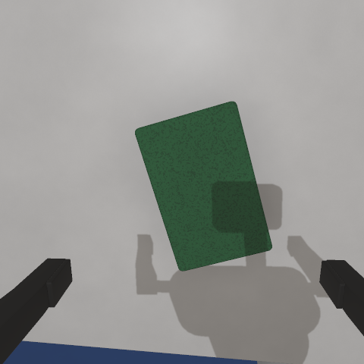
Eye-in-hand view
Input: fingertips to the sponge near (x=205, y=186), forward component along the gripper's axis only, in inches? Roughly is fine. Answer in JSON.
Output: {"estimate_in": 4}
